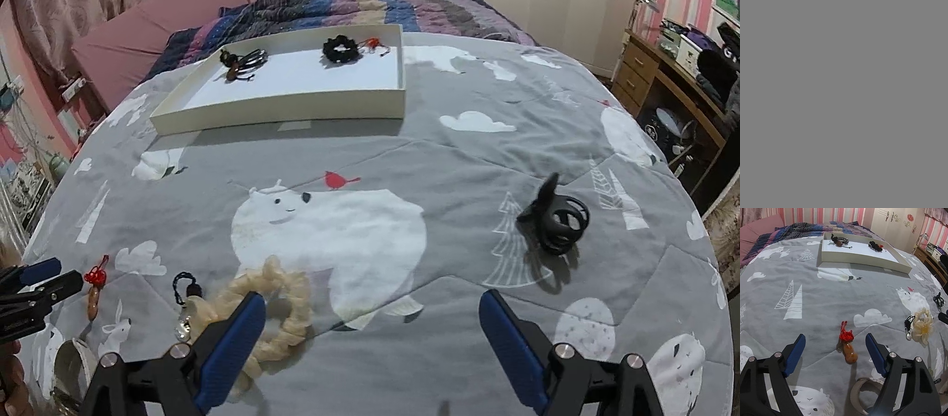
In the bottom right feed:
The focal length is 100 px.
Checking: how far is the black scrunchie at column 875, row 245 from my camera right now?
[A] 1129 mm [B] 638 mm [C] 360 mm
C
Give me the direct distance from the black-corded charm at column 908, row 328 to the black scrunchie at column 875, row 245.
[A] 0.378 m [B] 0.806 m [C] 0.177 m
A
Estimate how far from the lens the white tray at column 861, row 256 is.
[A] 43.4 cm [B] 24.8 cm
B
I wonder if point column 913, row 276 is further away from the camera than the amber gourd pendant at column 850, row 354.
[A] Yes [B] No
A
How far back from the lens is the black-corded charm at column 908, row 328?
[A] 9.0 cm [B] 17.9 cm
B
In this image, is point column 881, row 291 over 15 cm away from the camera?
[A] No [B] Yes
B
